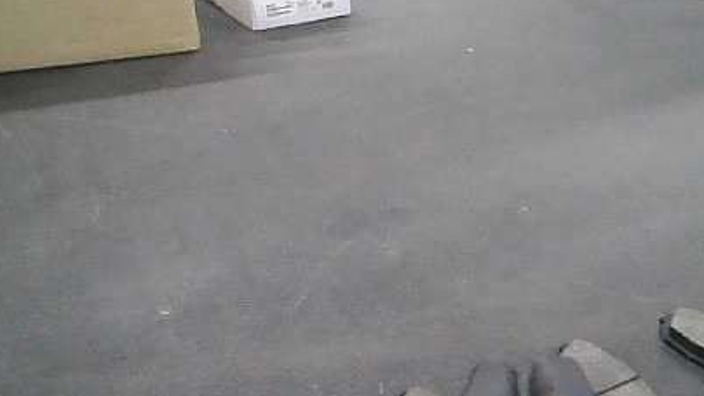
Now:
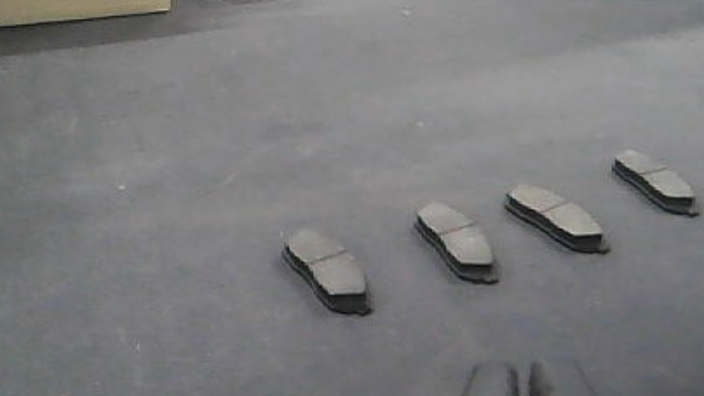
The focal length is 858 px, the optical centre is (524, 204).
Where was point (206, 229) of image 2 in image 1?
[282, 382]
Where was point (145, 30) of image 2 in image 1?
[173, 76]
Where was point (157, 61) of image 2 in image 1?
[192, 119]
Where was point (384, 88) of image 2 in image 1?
[468, 155]
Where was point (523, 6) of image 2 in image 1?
[602, 40]
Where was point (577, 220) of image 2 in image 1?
out of view
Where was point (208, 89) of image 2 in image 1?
[257, 159]
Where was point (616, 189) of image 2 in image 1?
out of view
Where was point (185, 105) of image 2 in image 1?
[232, 182]
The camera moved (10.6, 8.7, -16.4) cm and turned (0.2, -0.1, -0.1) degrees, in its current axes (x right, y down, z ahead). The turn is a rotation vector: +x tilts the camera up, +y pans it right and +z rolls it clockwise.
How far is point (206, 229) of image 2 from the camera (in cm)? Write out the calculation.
Same point in image 1: (282, 382)
Lens distortion: small
Without the rotation = (282, 382) rotated by (-0.2, 0.1, 0.1) degrees = (283, 385)
Shift in y = 385 - 229 = 156 px
Pixels from centre = 385 - 204 = 181 px
Depth = (focal length * move down - pixels from centre * move ahead) / shift = (858 * 8.7 - 181 * (-16.4)) / 156 = (7464.6 - (-2968.4)) / 156 = 10433 / 156 = 66.9 cm
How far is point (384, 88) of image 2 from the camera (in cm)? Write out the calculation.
Same point in image 1: (468, 155)
Lens distortion: small
Without the rotation = (468, 155) rotated by (-0.2, 0.1, 0.1) degrees = (470, 158)
Shift in x = 470 - 384 = 86 px
Pixels from centre = 470 - 524 = -54 px
Depth = (focal length * move right - pixels from centre * move ahead) / shift = (858 * 10.6 - (-54) * (-16.4)) / 86 = (9094.8 - 885.6) / 86 = 8209.2 / 86 = 95.5 cm
